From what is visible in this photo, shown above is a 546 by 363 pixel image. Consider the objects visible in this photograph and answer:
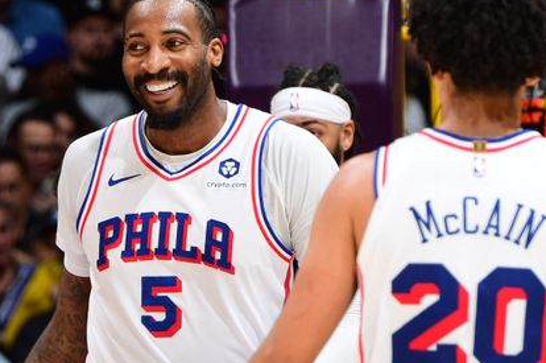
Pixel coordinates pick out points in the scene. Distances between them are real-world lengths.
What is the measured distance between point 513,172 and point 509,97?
22 centimetres

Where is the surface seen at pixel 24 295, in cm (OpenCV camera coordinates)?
(-121, 55, 1831)

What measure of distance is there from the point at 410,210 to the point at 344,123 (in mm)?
3770

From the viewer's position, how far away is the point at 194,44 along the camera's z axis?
938 centimetres

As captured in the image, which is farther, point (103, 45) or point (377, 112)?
point (103, 45)

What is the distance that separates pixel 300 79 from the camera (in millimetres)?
11631

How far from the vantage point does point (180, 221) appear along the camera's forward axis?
919 cm

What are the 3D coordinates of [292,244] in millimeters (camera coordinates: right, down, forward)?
(47, 157, 9327)

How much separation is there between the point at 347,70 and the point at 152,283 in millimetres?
3237

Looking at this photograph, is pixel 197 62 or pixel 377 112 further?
pixel 377 112

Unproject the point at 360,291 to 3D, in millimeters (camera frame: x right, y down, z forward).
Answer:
(179, 224, 7715)

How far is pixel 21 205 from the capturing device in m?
20.1

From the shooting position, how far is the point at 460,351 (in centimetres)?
745

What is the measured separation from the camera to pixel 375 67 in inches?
484

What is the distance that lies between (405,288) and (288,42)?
5.02 meters

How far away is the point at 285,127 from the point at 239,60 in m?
3.10

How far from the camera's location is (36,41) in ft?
71.5

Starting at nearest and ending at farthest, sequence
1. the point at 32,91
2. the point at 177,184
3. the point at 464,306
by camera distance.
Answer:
the point at 464,306, the point at 177,184, the point at 32,91

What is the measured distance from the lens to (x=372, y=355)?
300 inches

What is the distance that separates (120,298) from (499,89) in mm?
1761

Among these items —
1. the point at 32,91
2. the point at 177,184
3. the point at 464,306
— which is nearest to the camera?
the point at 464,306

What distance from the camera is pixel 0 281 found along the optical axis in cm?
1914

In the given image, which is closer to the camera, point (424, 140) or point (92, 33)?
point (424, 140)
